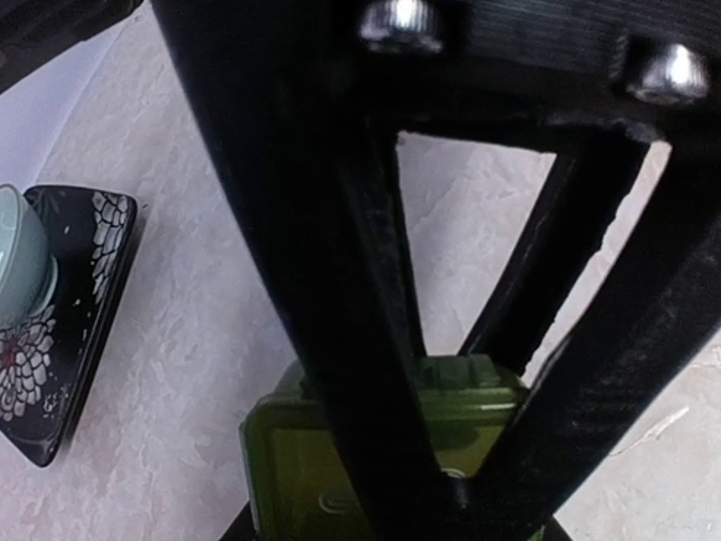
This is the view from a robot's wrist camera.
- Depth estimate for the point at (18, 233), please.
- 29.2 centimetres
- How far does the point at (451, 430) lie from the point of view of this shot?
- 6.1 centimetres
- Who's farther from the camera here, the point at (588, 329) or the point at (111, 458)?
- the point at (111, 458)
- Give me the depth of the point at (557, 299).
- 8.1 centimetres
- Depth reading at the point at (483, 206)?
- 23.6 centimetres
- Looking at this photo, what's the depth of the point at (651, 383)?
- 4.6 centimetres
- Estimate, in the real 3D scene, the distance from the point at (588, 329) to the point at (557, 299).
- 3.3 centimetres
